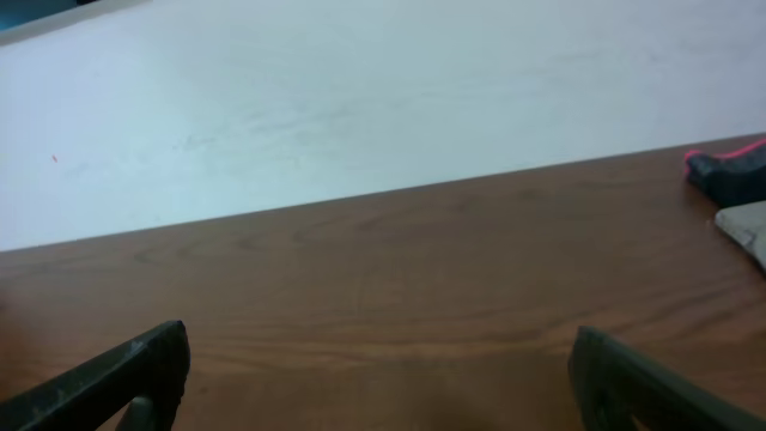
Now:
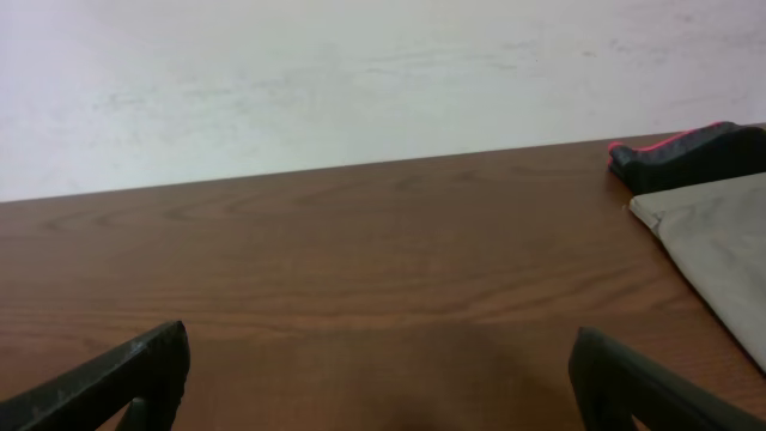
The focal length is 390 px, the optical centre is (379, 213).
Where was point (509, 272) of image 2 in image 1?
[582, 297]
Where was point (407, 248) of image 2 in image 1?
[472, 272]
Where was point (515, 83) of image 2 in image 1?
[574, 95]
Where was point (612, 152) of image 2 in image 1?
[689, 162]
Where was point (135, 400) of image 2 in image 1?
on the gripper
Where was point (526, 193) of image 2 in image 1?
[593, 210]
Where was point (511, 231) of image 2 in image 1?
[581, 252]
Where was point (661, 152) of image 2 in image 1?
[748, 159]
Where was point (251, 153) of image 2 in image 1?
[313, 181]
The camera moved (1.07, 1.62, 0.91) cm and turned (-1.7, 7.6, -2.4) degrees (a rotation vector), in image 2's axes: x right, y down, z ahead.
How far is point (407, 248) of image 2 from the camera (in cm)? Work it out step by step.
Match in image 1: (472, 272)
Lens distortion: small
Corrected for the turn = (472, 272) rotated by (1.7, -7.6, 2.4) degrees = (416, 262)
Disparity in y = 262 - 248 = 14 px
Pixels from centre = 262 - 213 = 49 px
Depth = (focal length * move down - pixels from centre * move ahead) / disparity = (390 * 1.62 - 49 * 0.91) / 14 = (631.8 - 44.59) / 14 = 587.21 / 14 = 41.9 cm
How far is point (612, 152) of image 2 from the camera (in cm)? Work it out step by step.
Match in image 1: (689, 162)
Lens distortion: small
Corrected for the turn = (689, 162) rotated by (1.7, -7.6, 2.4) degrees = (615, 166)
Disparity in y = 166 - 152 = 14 px
Pixels from centre = 166 - 213 = -47 px
Depth = (focal length * move down - pixels from centre * move ahead) / disparity = (390 * 1.62 - (-47) * 0.91) / 14 = (631.8 - (-42.77)) / 14 = 674.57 / 14 = 48.2 cm
